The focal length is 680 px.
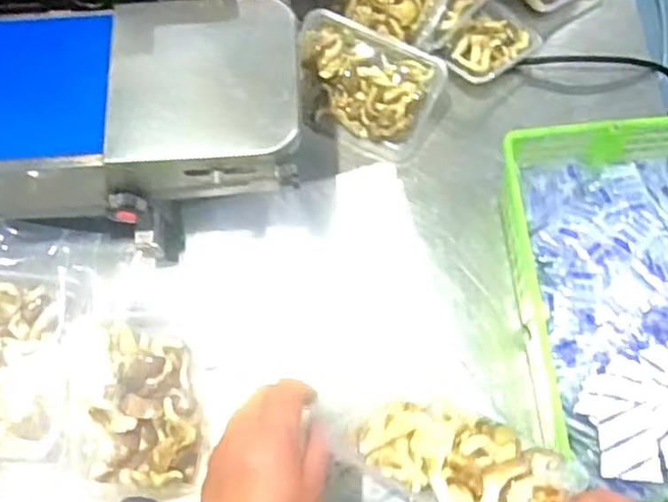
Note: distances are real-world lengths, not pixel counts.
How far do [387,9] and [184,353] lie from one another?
418 mm

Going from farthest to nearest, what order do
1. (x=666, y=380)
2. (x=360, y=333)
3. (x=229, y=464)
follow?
(x=360, y=333) → (x=666, y=380) → (x=229, y=464)

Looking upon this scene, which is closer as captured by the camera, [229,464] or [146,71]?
[229,464]

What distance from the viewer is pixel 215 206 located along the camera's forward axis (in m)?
0.707

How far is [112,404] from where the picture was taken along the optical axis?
1.950 ft

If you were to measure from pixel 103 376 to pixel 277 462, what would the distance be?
9.01 inches

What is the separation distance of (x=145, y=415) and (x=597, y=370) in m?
0.392

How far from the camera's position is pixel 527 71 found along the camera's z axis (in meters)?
0.762

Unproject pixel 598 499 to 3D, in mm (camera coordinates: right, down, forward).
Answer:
(159, 149, 408)

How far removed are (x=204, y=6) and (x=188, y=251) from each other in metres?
0.238

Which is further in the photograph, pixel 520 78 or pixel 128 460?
pixel 520 78

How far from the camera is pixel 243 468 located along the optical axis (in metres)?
0.443

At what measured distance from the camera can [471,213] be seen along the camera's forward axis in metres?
0.720

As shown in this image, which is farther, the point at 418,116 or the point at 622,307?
the point at 418,116

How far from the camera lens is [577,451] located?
545 millimetres

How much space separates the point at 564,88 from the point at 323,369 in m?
0.406

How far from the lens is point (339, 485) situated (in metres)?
0.589

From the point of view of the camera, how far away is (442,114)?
0.762 metres

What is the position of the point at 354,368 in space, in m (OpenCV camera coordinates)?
(0.021, 0.119, 0.695)

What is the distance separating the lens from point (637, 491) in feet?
1.781

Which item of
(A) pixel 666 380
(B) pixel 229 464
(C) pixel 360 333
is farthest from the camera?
(C) pixel 360 333

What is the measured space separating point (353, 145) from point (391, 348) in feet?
0.736

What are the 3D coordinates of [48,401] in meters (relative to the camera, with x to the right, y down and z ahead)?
(-0.248, 0.130, 0.604)
